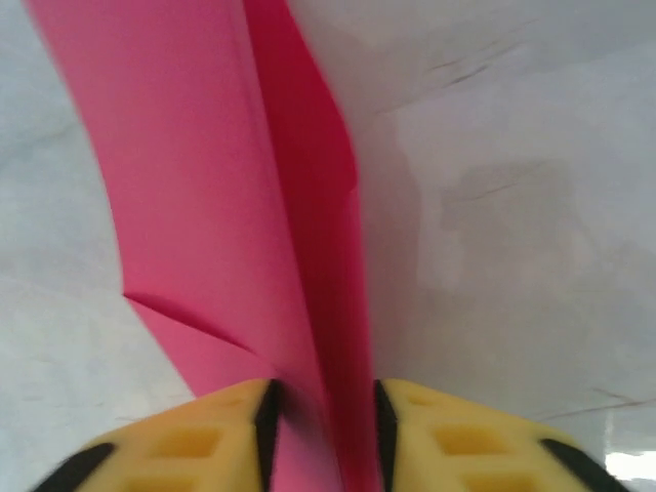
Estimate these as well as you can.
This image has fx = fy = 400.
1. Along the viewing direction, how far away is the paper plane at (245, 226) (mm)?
113 millimetres.
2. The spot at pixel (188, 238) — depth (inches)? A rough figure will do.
5 inches.
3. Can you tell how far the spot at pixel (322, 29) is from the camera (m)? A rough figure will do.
0.10 metres.
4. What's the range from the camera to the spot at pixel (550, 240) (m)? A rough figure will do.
0.09 metres.
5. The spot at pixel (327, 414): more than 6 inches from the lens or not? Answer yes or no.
No.
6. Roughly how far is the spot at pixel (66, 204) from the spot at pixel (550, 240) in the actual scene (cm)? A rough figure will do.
16 centimetres.
